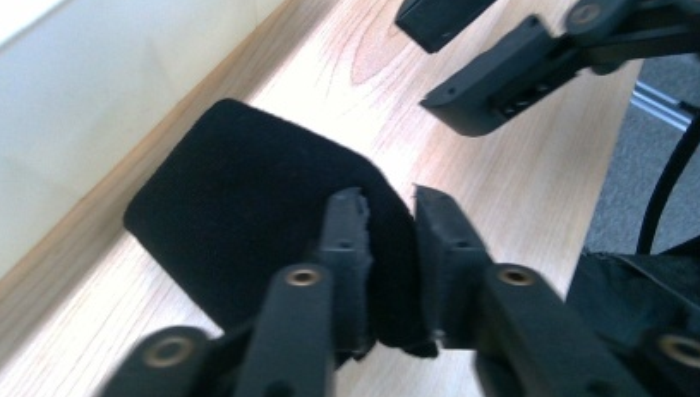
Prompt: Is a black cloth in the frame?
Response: Yes.

